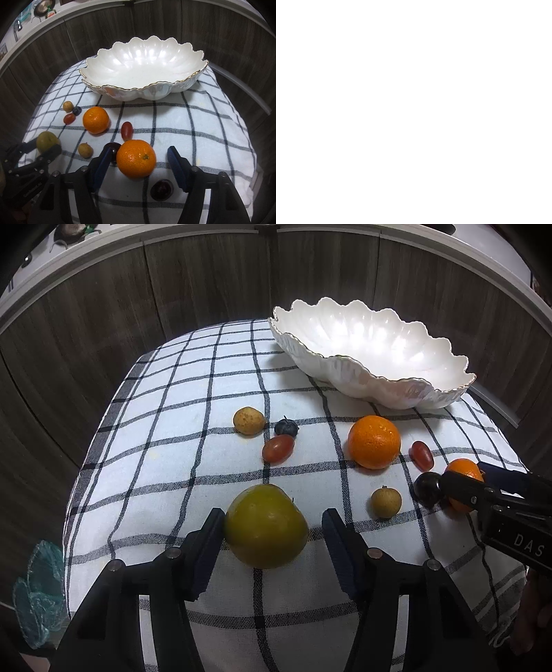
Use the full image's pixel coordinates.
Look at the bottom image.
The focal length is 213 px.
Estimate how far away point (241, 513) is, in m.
0.100
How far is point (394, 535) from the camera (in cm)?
12.7
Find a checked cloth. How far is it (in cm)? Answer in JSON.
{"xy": [172, 430], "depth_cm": 19.5}
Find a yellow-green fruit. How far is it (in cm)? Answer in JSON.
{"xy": [266, 525], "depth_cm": 9.5}
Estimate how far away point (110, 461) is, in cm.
17.3
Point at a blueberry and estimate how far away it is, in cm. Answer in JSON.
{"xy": [286, 427], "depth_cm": 17.8}
